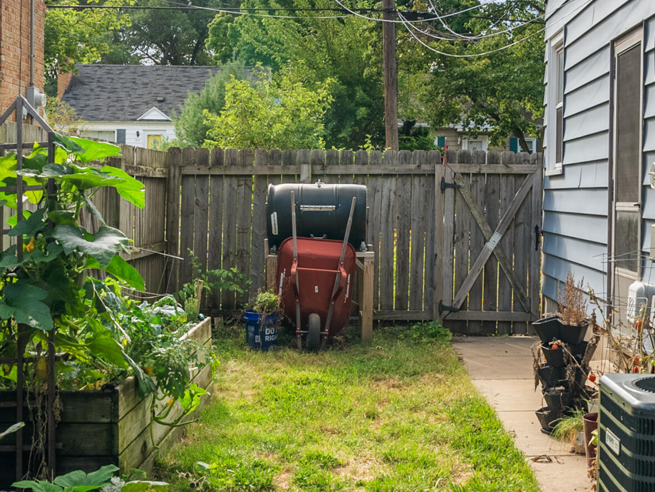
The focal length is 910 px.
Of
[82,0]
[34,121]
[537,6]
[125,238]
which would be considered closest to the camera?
[125,238]

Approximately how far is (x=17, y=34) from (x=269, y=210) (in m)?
5.00

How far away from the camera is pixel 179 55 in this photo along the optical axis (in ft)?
162

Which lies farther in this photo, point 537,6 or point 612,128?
point 537,6

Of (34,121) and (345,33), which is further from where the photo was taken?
(345,33)

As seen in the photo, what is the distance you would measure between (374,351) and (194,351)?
3.63 metres

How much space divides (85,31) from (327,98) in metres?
9.48

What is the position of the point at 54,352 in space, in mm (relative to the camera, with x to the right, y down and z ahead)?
(-1031, 399, 3471)

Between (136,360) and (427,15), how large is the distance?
26014mm

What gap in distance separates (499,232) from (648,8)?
3.84 m

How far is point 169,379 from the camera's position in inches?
159

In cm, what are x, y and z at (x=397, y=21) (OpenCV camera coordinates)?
(159, -505, 2035)

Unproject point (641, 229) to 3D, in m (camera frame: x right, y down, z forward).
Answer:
(1.92, -0.11, 5.51)

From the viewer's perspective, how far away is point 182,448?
472 cm

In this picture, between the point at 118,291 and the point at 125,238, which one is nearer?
the point at 125,238

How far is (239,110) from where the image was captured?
62.6 feet

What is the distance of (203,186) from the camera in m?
9.36

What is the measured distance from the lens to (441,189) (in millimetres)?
9187

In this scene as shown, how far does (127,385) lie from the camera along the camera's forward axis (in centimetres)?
389

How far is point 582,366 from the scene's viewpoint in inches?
204

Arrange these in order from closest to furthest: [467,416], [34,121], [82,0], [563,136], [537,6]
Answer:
[34,121], [467,416], [563,136], [537,6], [82,0]

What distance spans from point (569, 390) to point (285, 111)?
1557 cm

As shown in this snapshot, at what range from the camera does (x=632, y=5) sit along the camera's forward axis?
5.91m
